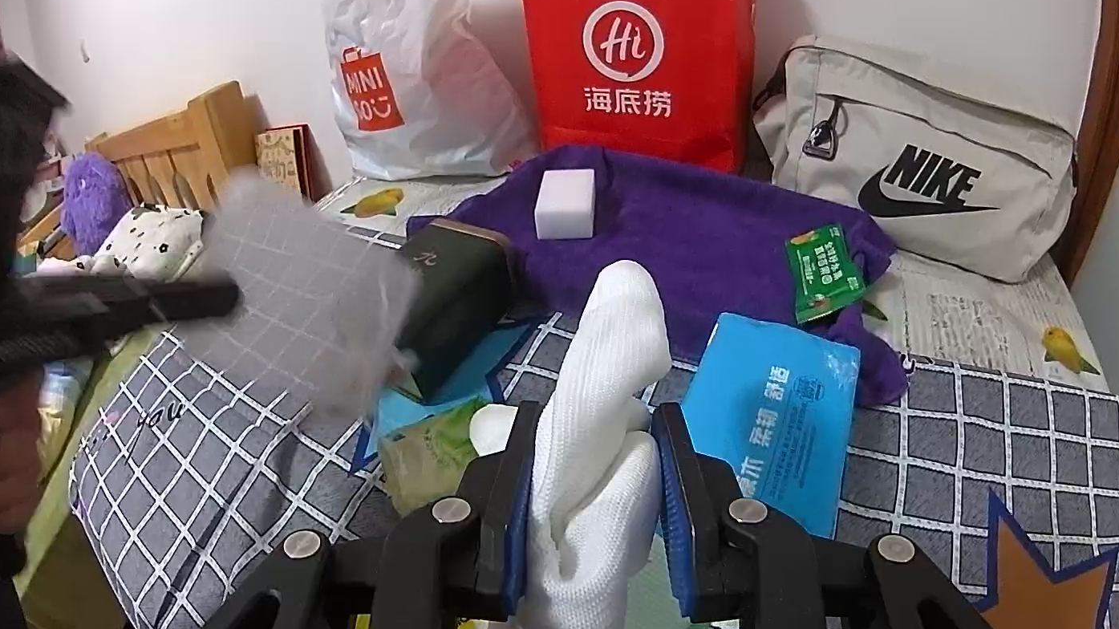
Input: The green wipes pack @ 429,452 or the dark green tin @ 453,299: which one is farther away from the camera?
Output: the dark green tin
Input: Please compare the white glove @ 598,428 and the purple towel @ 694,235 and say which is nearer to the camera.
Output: the white glove
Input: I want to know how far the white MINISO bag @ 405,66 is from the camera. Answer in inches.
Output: 17.6 inches
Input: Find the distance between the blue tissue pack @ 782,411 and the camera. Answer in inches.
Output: 8.7 inches
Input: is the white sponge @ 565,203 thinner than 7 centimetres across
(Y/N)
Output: Y
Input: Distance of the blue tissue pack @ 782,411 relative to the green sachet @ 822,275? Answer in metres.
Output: 0.174 metres
